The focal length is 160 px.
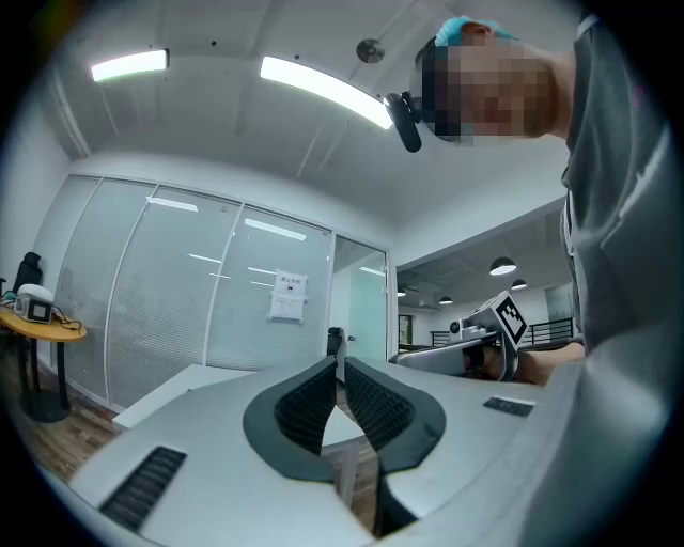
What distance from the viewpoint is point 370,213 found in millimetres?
2387

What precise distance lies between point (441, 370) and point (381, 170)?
271.3 cm

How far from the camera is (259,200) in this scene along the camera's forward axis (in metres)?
1.598

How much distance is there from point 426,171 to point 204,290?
10.250 feet

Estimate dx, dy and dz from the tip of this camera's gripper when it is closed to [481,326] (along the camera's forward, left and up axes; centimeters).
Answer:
(5.5, -17.2, -1.6)

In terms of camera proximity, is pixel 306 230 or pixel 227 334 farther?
pixel 306 230

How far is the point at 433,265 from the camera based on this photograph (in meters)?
4.152

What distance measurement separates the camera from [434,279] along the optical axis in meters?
4.848

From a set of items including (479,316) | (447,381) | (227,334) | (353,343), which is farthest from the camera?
(353,343)

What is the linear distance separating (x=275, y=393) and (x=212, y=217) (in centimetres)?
190.2

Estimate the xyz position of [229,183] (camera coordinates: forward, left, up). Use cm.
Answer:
(146.0, 127.3, 100.9)

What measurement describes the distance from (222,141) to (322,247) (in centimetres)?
201.2

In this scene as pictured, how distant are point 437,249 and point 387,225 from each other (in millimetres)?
962

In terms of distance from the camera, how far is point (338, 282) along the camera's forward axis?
195.5 centimetres

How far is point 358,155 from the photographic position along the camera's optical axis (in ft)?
6.616

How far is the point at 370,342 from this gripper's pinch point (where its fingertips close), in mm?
2267

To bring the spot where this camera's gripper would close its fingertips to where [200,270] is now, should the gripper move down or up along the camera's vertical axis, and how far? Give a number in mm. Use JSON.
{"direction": "up", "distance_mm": 69}

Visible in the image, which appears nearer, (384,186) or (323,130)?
(323,130)

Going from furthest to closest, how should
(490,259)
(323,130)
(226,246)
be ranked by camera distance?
(490,259)
(323,130)
(226,246)

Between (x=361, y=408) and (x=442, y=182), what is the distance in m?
2.651

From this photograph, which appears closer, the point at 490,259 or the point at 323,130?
the point at 323,130

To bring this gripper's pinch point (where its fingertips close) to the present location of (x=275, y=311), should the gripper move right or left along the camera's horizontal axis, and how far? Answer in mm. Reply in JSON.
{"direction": "left", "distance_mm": 641}

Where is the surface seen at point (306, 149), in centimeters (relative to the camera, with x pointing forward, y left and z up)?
(200.3, 53.2, 182.1)

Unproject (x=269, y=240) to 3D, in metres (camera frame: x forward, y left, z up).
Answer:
(1.573, 0.752, 0.329)

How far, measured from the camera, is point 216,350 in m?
1.095

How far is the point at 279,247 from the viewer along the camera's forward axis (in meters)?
1.609

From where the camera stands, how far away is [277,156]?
6.025 ft
